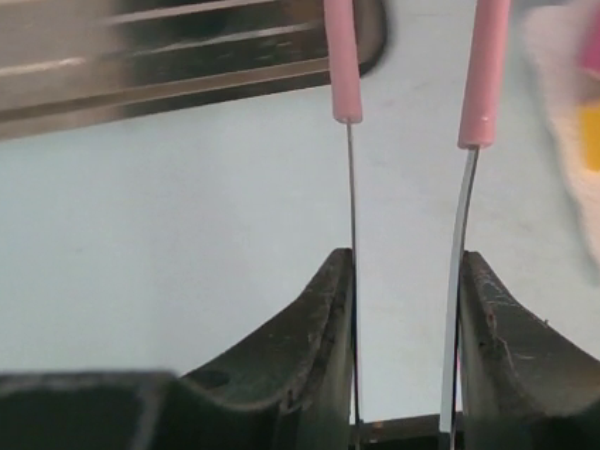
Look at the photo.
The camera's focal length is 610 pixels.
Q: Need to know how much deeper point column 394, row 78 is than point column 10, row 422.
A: 39.8 cm
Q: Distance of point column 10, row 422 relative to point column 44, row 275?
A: 45.1 cm
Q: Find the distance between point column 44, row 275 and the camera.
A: 46.0 cm
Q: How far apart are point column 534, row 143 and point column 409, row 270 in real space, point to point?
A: 13.8 cm
